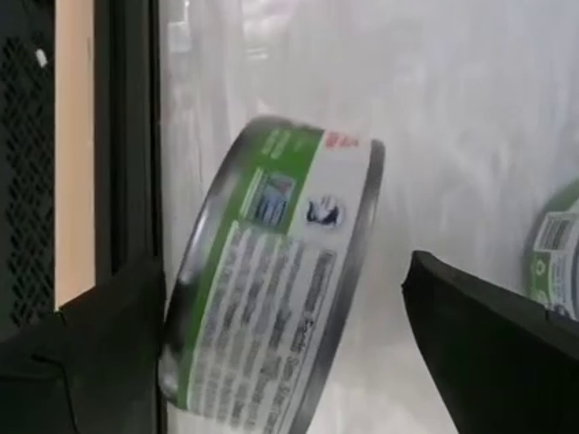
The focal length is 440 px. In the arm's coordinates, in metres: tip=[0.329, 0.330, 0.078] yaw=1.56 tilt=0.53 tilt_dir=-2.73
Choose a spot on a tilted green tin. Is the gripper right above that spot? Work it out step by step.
Tilted green tin: pixel (271, 285)
Spot straight below the gripper: (283, 277)
Gap right in the picture ~ 0.001 m
Gap up in the picture ~ -0.001 m
Picture right, in the arm's axes = (cos(yaw), sin(yaw)) = (cos(1.56), sin(1.56)) = (0.011, 1.000)
Picture up, in the arm's axes = (-sin(yaw), cos(yaw)) = (-1.000, 0.011)
Move = gap right * picture right + gap up * picture up = 0.001 * (0.011, 1.000) + (-0.001) * (-1.000, 0.011) = (0.001, 0.001) m
New position = tip + move = (0.329, 0.330) + (0.001, 0.001) = (0.330, 0.331) m
Length of the move = sqrt(0.001**2 + 0.001**2) = 0.001 m
Lined up (within 0.02 m)? 0.001 < 0.02, so yes
